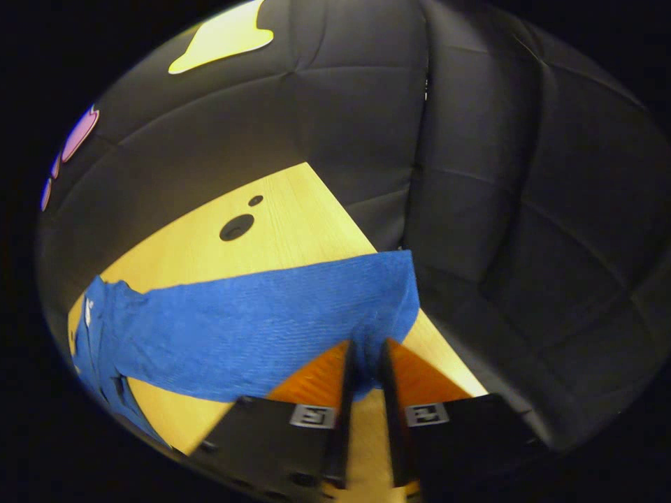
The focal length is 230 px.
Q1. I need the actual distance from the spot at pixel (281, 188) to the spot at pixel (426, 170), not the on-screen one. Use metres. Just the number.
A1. 0.355

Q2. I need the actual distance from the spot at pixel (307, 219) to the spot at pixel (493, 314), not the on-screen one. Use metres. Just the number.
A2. 0.565

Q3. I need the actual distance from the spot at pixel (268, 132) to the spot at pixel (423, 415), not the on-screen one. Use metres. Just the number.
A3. 0.442

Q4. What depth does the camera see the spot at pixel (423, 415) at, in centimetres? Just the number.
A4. 5.5

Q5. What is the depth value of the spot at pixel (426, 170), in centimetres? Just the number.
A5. 48.2

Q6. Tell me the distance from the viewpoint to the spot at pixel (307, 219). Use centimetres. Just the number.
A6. 26.6

